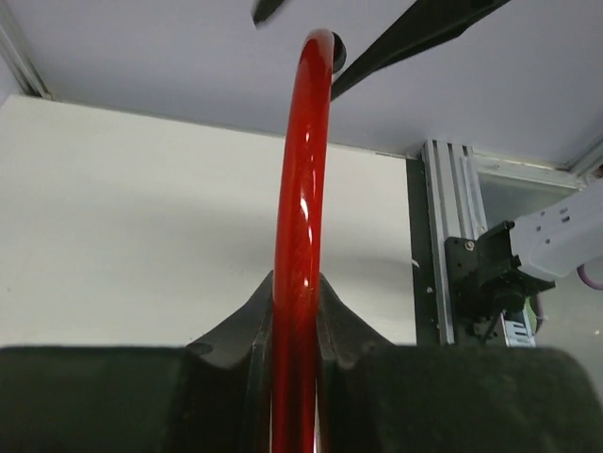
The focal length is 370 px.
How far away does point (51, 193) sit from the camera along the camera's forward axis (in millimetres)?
535

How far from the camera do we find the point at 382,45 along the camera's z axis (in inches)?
5.71

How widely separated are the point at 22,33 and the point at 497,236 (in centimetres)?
77.2

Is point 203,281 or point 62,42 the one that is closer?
point 203,281

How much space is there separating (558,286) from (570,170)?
27.3 centimetres

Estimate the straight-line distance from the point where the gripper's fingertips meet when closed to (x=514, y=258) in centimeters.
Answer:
34.8

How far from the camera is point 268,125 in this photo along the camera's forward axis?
2.316ft

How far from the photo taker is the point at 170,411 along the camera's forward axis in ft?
0.110

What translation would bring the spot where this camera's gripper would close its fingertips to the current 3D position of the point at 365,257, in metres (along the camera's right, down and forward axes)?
(0.096, 0.020, 0.401)

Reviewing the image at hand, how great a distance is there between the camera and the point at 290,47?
1.858 feet

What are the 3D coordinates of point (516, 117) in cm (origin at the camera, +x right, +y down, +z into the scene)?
(37.3, -19.8, 63.3)

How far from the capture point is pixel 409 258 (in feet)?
1.838

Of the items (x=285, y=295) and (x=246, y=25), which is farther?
(x=246, y=25)

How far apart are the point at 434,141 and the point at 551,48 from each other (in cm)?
22.5

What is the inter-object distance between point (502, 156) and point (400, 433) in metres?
0.787

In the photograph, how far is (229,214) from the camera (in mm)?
556

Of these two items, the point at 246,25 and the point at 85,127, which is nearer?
the point at 246,25

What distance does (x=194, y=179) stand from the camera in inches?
22.85

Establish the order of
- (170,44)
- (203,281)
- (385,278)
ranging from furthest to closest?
(170,44)
(385,278)
(203,281)

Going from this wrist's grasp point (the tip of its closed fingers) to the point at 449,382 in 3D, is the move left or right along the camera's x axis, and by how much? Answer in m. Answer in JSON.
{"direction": "right", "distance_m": 0.017}

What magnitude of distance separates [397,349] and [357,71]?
0.477 feet

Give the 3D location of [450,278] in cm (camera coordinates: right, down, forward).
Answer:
(21.9, 7.0, 54.1)

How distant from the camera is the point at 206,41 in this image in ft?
1.868

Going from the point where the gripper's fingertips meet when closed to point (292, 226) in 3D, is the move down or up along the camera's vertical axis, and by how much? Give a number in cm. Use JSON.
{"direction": "up", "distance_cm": 2.0}

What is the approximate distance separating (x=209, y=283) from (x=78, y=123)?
14.57 inches

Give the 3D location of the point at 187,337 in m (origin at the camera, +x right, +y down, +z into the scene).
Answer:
(-0.146, 0.133, 0.459)

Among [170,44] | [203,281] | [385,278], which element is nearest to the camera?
[203,281]
